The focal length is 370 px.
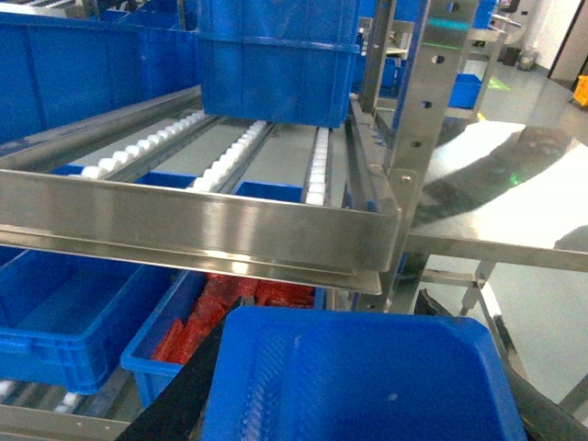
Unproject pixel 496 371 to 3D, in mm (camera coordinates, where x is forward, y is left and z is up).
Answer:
(61, -32, -24)

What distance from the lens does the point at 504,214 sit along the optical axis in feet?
2.166

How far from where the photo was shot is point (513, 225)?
0.632m

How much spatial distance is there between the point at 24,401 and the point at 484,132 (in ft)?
4.140

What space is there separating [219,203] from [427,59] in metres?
0.270

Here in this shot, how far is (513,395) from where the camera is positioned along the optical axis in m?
0.060

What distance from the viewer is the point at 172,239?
0.397 metres

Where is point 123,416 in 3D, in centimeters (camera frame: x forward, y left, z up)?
(71.5, 34.7, -36.4)

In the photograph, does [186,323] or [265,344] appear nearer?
[265,344]

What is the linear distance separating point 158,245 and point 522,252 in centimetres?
53.9

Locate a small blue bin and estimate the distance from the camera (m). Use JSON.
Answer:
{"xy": [368, 386], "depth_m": 0.062}

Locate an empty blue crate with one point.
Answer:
[73, 322]

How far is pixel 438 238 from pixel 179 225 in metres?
0.395

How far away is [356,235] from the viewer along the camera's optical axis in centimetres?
37.7

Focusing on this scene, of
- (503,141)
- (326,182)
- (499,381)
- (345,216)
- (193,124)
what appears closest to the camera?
(499,381)

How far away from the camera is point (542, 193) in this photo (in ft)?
2.437

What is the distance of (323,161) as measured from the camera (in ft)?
1.967

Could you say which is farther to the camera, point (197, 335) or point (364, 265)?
point (197, 335)

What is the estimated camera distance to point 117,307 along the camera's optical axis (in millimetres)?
786
